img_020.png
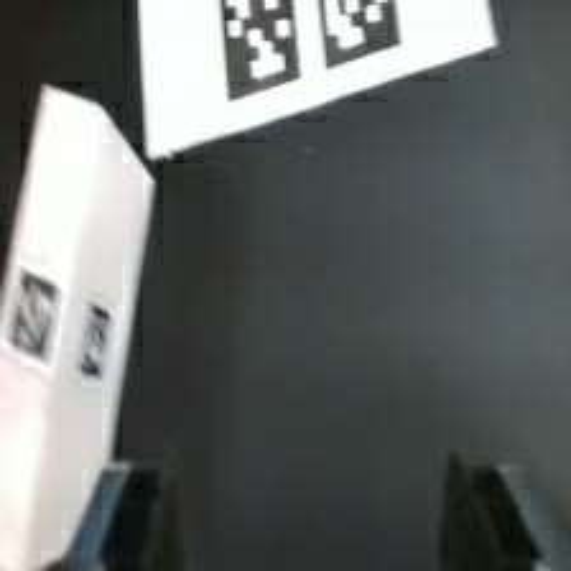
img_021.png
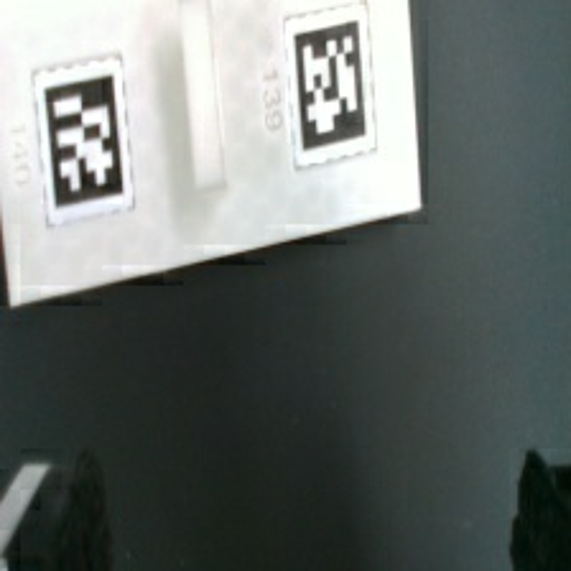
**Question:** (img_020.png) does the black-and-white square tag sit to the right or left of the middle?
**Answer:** Left.

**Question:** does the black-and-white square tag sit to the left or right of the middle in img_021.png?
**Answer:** Left.

